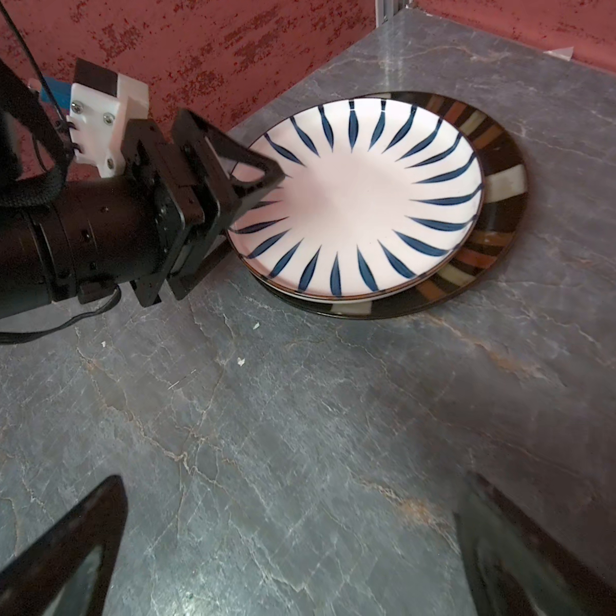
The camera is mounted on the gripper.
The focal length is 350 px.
[INFO] the dark plate @ (492, 212) distance along gripper axis: 181 mm
[INFO] end effector move to the striped plate @ (360, 197) (L/R, U/D, F/B): right: 63 mm, then up: 31 mm, then forward: 222 mm
[INFO] the dark plate @ (492, 212) lateral offset from the jaws: right: 149 mm
